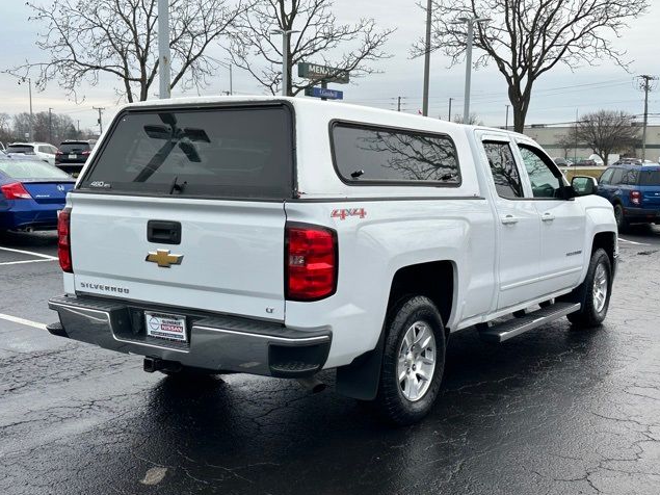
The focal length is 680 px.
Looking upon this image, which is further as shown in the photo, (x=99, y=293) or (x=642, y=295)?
(x=642, y=295)

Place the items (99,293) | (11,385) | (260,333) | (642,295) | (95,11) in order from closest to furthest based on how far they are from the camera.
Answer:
1. (260,333)
2. (99,293)
3. (11,385)
4. (642,295)
5. (95,11)

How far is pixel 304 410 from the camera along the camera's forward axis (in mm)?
4746

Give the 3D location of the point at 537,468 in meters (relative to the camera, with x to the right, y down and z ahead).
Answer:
(1.18, 1.25, 3.87)

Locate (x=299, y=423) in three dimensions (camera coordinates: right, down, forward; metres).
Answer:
(-0.20, 1.16, 4.49)

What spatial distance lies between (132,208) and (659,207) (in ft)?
51.6

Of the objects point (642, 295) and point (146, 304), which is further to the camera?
point (642, 295)

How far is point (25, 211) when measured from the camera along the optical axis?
1174 centimetres

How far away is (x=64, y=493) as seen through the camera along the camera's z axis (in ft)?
11.4

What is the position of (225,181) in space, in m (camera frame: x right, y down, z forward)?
(-0.60, -0.38, 3.89)

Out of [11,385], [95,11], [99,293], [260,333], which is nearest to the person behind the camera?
[260,333]

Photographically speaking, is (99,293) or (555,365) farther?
(555,365)

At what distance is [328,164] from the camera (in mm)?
3791

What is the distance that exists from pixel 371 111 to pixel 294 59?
19.1 m

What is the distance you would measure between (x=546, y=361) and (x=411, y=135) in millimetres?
2630

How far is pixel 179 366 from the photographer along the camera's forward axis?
14.1ft

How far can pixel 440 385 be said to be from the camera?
16.0 ft

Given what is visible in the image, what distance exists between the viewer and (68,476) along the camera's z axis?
3.67m

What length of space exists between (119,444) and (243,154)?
6.21ft

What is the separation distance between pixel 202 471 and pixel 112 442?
0.71 m

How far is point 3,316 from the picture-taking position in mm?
7253

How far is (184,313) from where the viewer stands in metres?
3.90

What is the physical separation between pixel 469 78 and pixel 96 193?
2146cm
